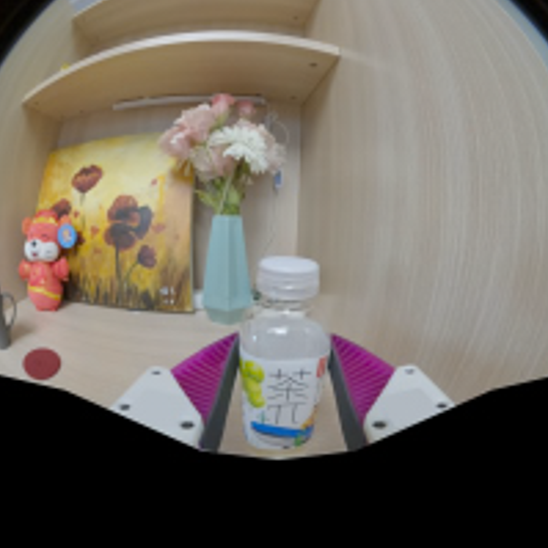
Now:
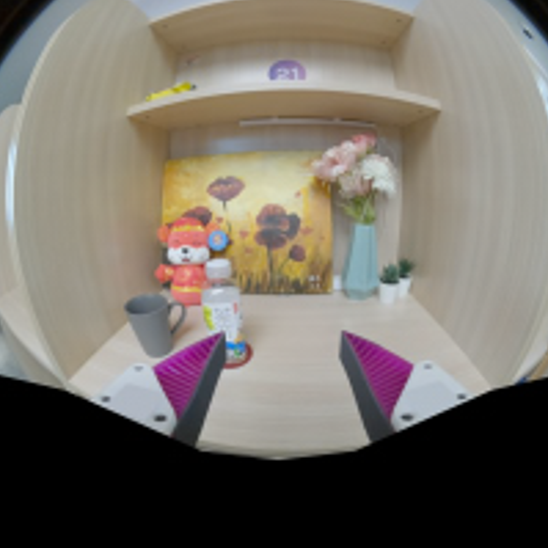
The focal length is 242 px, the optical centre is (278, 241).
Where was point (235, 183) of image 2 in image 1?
[95, 172]
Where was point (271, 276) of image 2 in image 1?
[118, 285]
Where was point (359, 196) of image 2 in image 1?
[218, 177]
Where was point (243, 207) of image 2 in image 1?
[98, 200]
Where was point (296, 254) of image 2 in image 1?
[145, 258]
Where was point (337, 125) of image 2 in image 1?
hidden
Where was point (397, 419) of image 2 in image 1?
on the gripper
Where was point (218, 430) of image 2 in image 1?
out of view
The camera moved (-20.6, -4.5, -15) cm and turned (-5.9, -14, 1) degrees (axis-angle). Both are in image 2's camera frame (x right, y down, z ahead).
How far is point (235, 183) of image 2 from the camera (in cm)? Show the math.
Same point in image 1: (95, 172)
Lens distortion: too large to triangulate
Estimated depth: about 65.8 cm
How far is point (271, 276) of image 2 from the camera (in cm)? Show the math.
Same point in image 1: (118, 285)
Lens distortion: too large to triangulate
Estimated depth: about 65.4 cm
